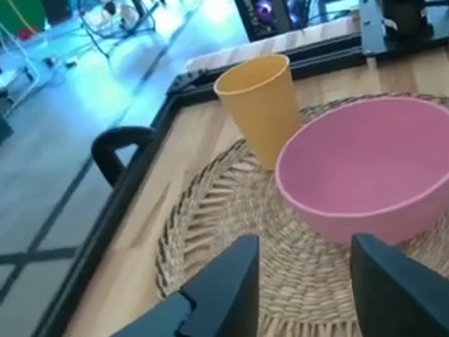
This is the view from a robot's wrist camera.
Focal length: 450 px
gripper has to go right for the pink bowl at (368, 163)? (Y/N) Y.
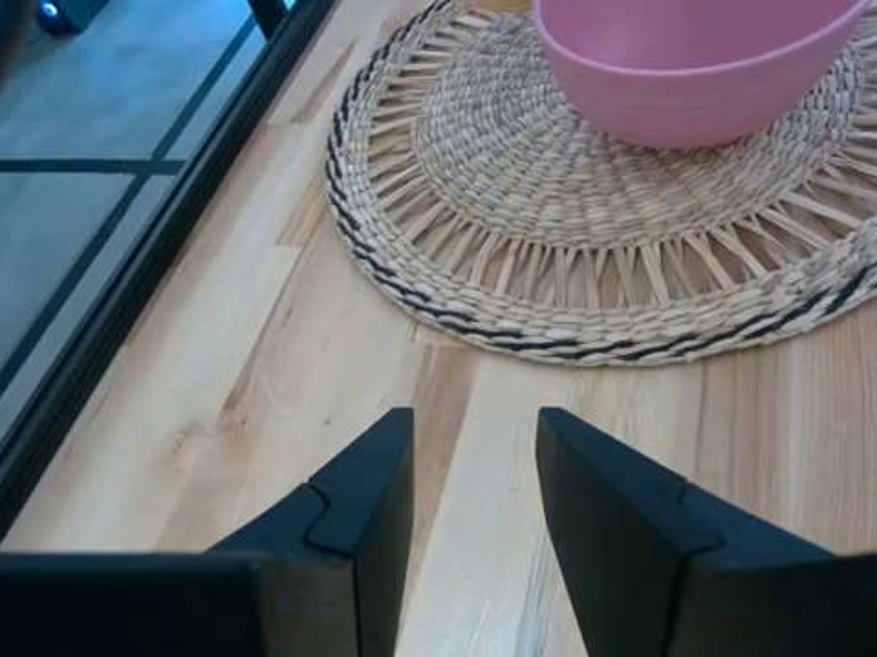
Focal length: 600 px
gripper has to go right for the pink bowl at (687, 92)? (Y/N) Y.
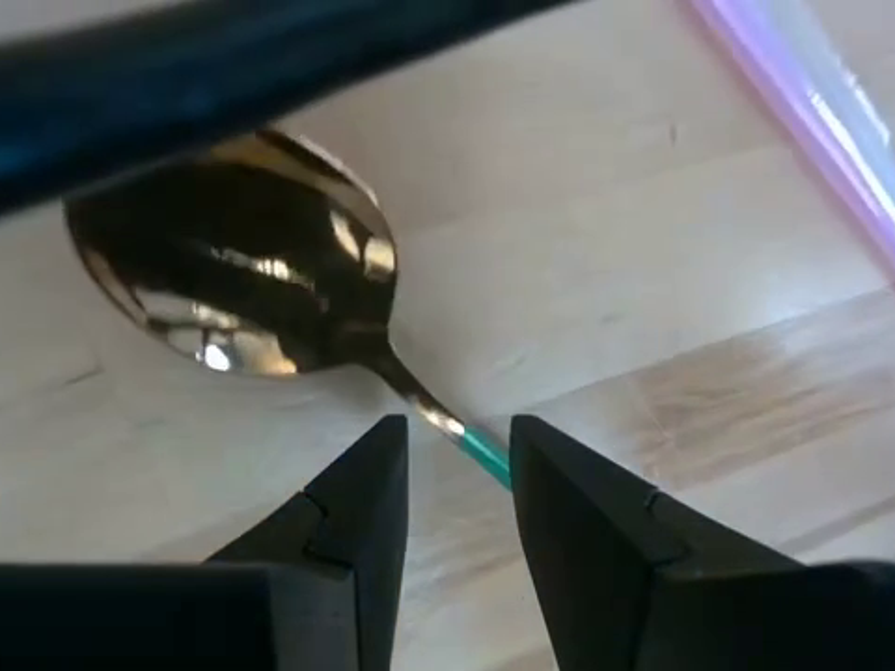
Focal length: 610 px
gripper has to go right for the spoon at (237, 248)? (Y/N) N.
